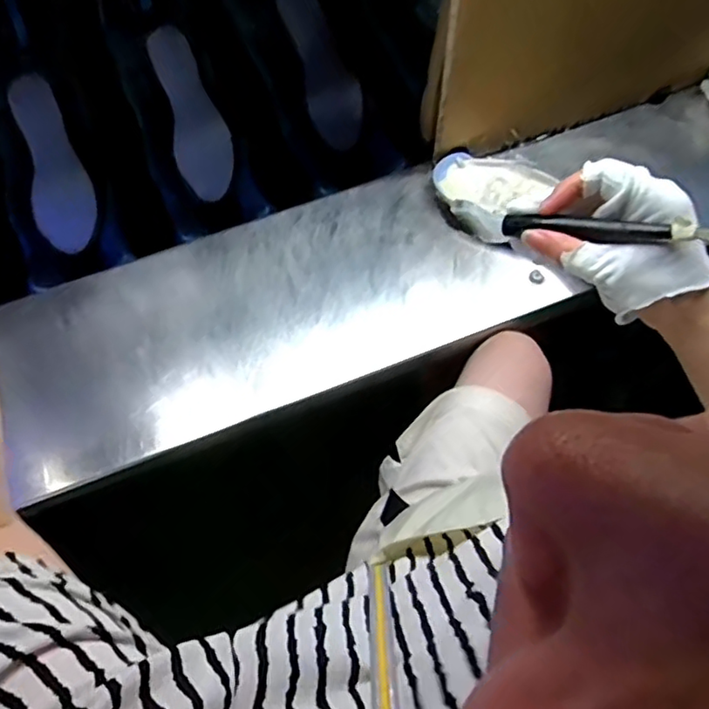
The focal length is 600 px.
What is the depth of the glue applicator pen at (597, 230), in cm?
37.6
